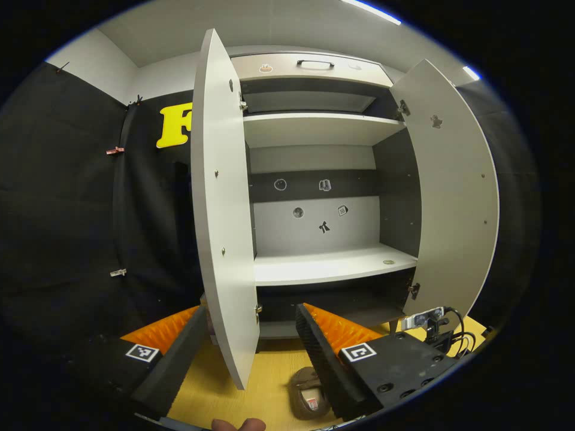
Query: Estimate, in the real 3D scene, the distance from point <391, 185> to point <386, 230>.
a. 501 mm
b. 307 mm
c. 116 mm
d. 189 mm
Result: d
Query: What's the distance from my viewpoint to point <386, 230>?
a. 1413 mm
b. 2054 mm
c. 973 mm
d. 669 mm
Result: d
Query: Estimate the true distance between point <269, 270> and point <242, 257>.
a. 202 mm
b. 419 mm
Result: a
Query: Does point <175, 175> sit beyond the 350 mm mark from the camera?
a. No
b. Yes
Result: b
Query: What's the depth of point <231, 106> in this frame?
a. 293 mm
b. 160 mm
Result: a
